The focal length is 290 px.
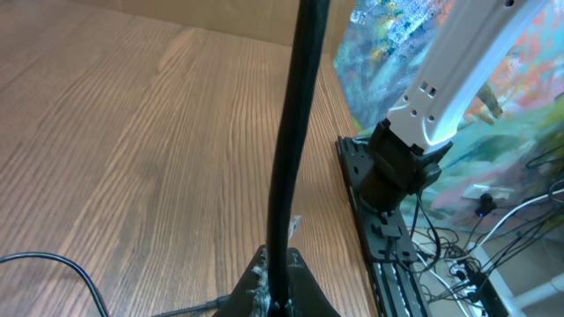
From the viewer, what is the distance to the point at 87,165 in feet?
1.303

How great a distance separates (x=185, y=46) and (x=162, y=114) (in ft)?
0.880

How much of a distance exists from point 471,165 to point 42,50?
1.570 metres

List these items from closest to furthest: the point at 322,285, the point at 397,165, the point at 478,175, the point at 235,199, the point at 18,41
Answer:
the point at 397,165 → the point at 322,285 → the point at 235,199 → the point at 18,41 → the point at 478,175

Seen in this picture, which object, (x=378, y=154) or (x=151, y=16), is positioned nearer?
(x=378, y=154)

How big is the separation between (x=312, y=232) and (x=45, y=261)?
314 millimetres

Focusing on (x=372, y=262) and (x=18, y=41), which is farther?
(x=18, y=41)

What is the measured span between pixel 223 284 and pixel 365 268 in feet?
0.618

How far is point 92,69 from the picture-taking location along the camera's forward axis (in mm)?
548

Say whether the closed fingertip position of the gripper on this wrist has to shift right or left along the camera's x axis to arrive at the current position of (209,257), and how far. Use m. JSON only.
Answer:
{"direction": "left", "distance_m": 0.088}

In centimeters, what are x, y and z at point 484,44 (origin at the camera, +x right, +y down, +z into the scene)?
(16.3, -9.3, 23.0)

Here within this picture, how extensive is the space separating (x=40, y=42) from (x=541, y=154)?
70.96 inches

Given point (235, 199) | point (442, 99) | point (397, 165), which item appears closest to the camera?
point (442, 99)

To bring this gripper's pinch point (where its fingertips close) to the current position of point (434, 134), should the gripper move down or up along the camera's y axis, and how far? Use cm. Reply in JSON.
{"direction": "up", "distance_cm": 5.9}

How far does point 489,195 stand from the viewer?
4.872 feet

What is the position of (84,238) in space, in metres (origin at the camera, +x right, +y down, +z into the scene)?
(-0.230, 0.092, 0.328)

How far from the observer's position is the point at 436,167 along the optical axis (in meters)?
0.327

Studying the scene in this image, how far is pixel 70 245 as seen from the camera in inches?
12.58

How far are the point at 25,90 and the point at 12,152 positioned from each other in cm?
14.9

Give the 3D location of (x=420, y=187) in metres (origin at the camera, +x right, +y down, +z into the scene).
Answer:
(0.159, 0.033, 0.330)

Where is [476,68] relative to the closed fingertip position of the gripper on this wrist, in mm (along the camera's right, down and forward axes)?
(167, -112, 148)

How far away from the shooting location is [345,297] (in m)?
0.352

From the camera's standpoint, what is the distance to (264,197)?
1.412 ft

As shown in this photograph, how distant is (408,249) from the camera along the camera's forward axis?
394 millimetres

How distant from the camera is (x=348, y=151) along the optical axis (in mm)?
516

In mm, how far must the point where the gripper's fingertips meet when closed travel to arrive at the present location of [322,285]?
293
